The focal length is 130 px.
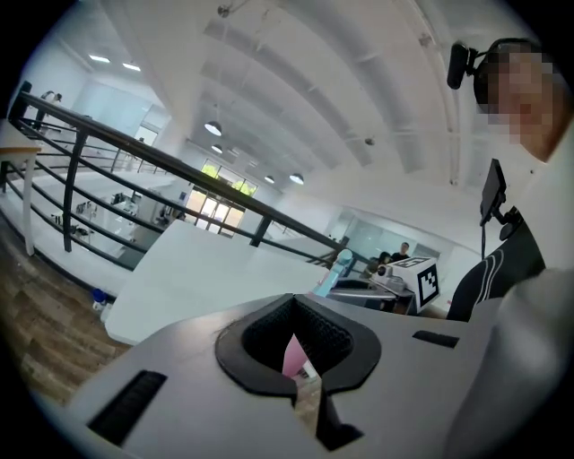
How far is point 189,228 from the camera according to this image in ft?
1.95

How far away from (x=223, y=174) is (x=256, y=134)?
310.4 centimetres

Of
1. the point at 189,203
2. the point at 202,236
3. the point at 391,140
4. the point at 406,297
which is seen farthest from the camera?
the point at 189,203

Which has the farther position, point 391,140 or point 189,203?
point 189,203

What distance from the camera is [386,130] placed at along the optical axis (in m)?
2.28

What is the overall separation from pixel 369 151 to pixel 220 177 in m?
7.32

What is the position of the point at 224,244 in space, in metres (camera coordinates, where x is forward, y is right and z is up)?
(0.687, -0.348, -0.084)

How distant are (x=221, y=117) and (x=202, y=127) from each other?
1.58 meters

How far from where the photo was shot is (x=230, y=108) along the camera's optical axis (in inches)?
152.53

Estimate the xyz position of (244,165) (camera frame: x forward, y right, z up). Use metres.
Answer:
(6.743, -2.419, 3.438)

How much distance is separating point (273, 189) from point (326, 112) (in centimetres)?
512.0

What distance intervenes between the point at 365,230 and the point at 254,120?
6416 millimetres

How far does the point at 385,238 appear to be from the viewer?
476.0cm

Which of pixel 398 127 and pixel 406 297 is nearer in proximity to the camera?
pixel 406 297

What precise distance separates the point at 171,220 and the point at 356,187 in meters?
9.13

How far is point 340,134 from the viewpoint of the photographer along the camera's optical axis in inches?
131.12

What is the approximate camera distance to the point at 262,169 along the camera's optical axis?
697.2 centimetres

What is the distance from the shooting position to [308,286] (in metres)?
0.74

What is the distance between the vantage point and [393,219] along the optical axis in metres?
3.24

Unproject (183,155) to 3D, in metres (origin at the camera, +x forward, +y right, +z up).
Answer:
(5.592, -5.608, 3.898)

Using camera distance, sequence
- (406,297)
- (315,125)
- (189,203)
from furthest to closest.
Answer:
(189,203)
(315,125)
(406,297)

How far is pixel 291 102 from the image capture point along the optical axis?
3020 mm
